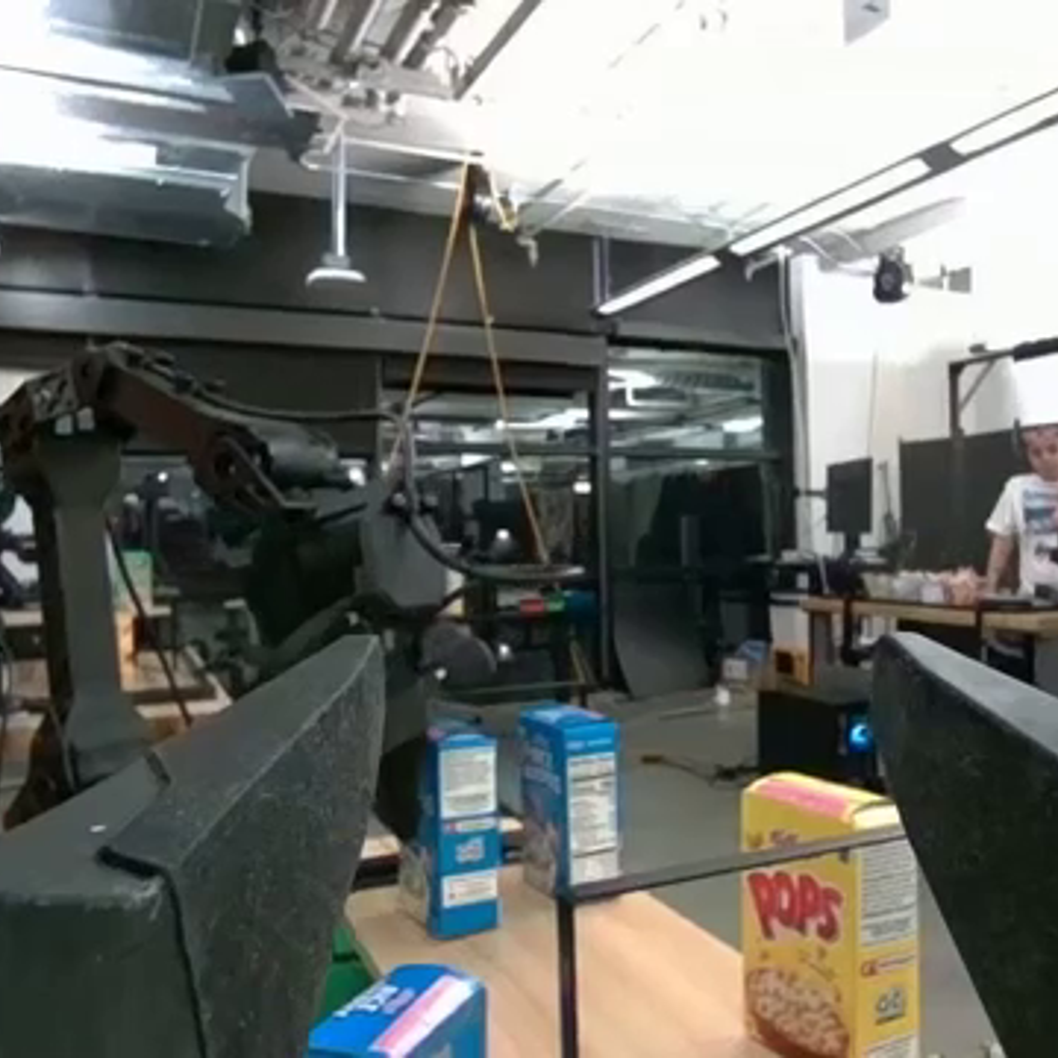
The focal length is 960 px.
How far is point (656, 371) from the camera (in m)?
5.05
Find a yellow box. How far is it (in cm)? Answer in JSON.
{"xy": [833, 906], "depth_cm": 43.0}
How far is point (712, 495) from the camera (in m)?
5.01
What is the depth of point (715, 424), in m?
5.10
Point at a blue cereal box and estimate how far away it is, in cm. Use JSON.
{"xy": [445, 865], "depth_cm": 61.8}
